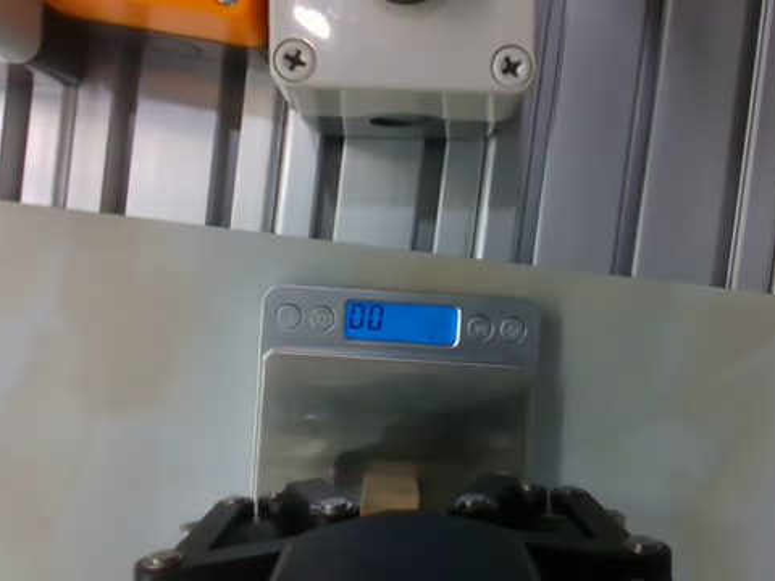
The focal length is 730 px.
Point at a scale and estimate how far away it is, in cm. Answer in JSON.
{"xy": [399, 370], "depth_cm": 26.8}
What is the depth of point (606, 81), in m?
0.282
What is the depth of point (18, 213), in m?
0.274
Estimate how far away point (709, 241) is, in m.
0.286
